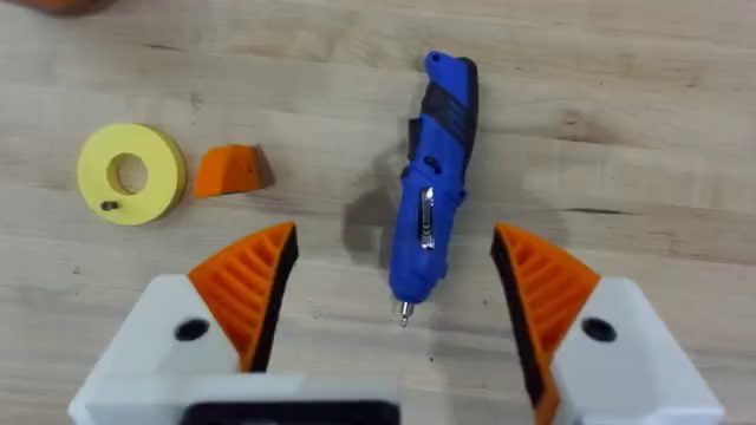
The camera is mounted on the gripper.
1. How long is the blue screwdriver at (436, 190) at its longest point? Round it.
About 0.22 meters.
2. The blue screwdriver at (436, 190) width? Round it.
About 0.05 meters.
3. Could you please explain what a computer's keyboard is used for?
A keyboard is used to type text and enter commands into a computer.
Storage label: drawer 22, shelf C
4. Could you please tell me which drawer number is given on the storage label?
Drawer 22
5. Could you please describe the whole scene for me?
A blue and black screwdriver-like tool lies on a light wooden surface between two orange and white gripper fingers. To its left are a yellow ring-shaped disc and a small orange block. Part of a blurry orange-brown object shows at the top left edge.
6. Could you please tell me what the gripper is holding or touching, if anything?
The gripper is open and doesn't appear to be holding anything.
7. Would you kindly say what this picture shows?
It shows a gripper's view of a wooden surface with a few small objects on it, including a blue power-screwdriver-like tool.
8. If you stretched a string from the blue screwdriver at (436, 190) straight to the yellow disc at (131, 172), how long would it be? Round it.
About 0.28 meters.
